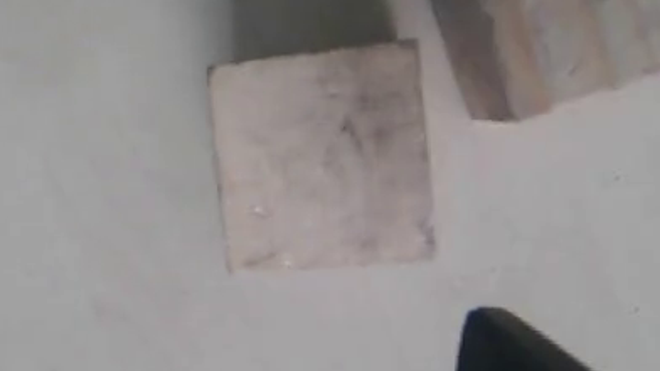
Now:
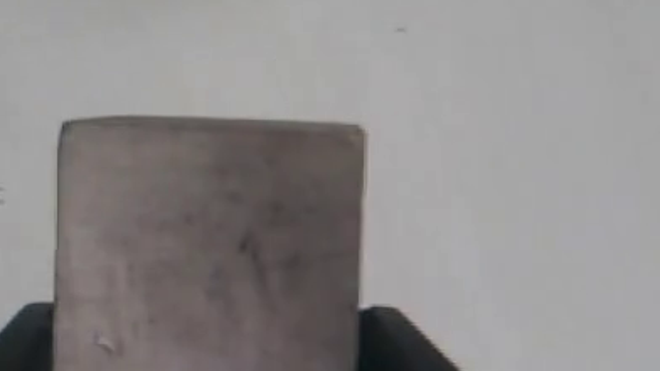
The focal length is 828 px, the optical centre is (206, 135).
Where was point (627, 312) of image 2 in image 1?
out of view
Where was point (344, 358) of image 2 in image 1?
moved
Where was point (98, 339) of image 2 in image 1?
moved
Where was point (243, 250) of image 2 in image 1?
moved
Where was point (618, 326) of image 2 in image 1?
out of view
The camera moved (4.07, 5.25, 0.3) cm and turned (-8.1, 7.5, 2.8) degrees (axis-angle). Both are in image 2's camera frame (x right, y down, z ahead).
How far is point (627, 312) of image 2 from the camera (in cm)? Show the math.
Same point in image 1: out of view, so can't triangulate
Estimated depth ≈ 20.4 cm
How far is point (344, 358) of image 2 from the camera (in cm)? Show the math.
Same point in image 1: it moved, so can't triangulate
Estimated depth ≈ 10.2 cm
